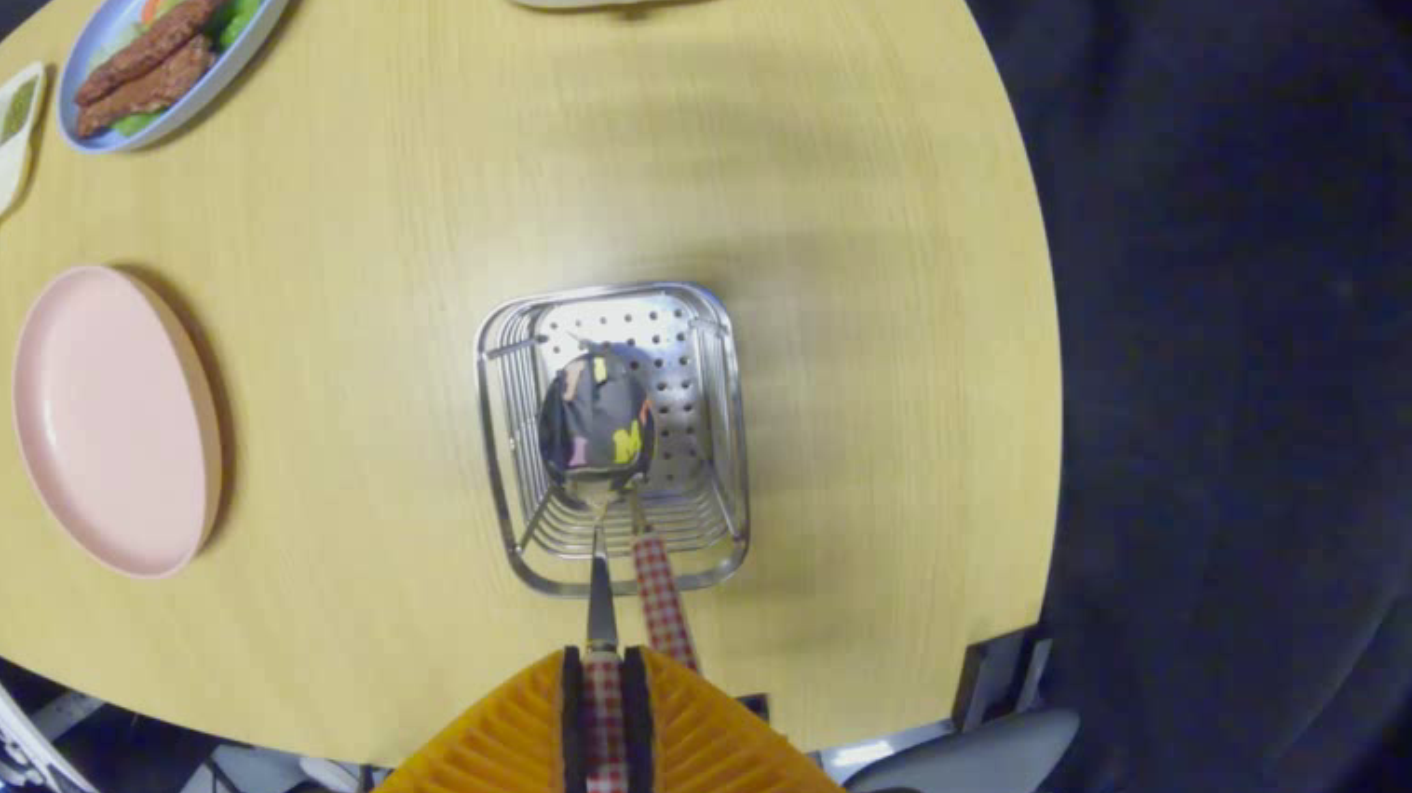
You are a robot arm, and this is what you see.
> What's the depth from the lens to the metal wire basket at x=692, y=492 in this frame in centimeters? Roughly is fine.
Around 27 cm.
